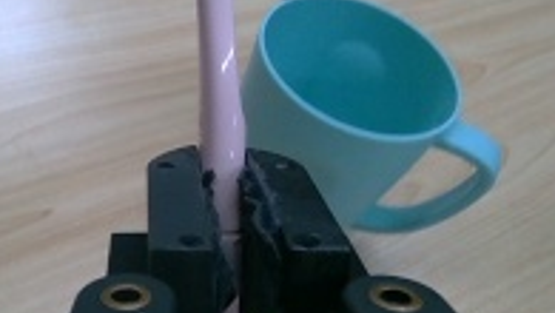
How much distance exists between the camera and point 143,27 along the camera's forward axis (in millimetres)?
397

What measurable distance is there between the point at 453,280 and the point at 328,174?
0.132 meters

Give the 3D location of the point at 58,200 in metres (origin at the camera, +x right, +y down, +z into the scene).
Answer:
(-0.109, 0.022, 0.293)

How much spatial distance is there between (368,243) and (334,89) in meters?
0.085

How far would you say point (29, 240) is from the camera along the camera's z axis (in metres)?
0.274

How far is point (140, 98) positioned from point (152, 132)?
27 millimetres

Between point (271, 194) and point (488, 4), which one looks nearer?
point (271, 194)

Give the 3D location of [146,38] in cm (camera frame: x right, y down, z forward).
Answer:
(-8.4, -7.5, 39.0)

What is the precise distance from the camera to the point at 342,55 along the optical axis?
1.013 ft

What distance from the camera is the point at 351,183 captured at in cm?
25.7

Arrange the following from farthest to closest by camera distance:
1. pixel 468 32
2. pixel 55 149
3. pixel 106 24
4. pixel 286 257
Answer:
pixel 468 32 → pixel 106 24 → pixel 55 149 → pixel 286 257

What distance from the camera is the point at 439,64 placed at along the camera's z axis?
0.287 metres

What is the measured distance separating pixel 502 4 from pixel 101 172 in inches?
15.09

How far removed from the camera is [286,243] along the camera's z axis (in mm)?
79

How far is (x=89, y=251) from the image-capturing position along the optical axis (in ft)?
0.922

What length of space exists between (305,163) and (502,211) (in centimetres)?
18.7

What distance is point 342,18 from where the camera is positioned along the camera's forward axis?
0.297m

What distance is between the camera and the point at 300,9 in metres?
0.284

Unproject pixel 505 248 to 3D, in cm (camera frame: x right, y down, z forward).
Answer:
(12.5, 5.3, 37.3)

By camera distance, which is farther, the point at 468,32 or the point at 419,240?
the point at 468,32

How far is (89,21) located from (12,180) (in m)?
0.135

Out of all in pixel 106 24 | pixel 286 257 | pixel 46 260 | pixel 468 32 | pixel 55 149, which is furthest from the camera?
pixel 468 32

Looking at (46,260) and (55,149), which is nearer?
(46,260)
